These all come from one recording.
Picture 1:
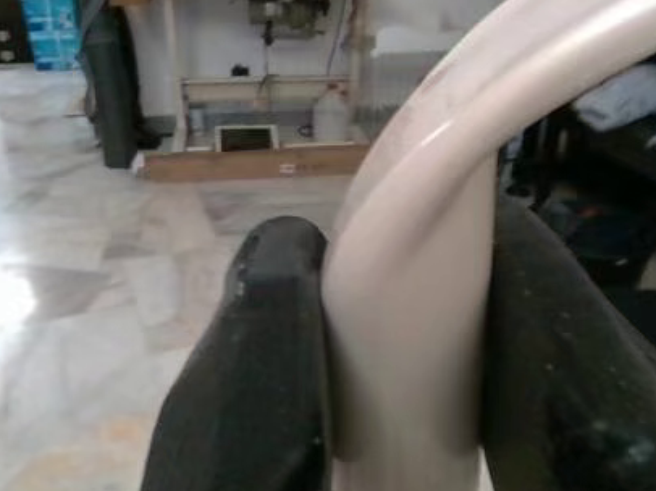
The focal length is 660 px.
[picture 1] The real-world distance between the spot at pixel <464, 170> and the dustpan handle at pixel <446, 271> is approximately 1.2 cm.
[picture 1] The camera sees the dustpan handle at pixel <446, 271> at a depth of 6.8 cm.
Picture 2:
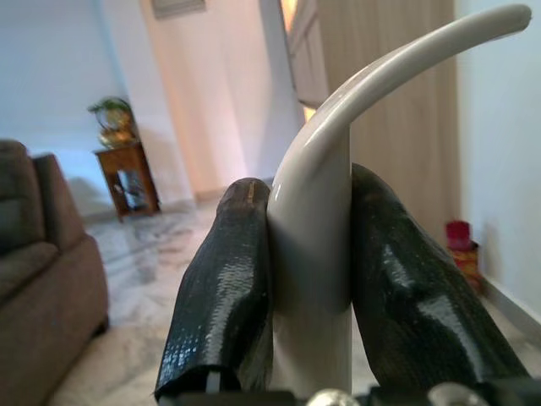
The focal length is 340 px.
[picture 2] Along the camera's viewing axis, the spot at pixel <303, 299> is 7.8 cm out.
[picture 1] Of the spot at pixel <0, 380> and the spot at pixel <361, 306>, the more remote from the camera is the spot at pixel <0, 380>.
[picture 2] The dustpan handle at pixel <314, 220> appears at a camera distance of 7.2 cm.
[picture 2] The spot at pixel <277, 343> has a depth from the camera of 8.2 cm.
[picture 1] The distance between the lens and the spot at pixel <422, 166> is 6.2 cm.
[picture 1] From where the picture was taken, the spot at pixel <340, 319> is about 7.1 cm away.
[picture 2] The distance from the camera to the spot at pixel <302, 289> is 7.7 cm.
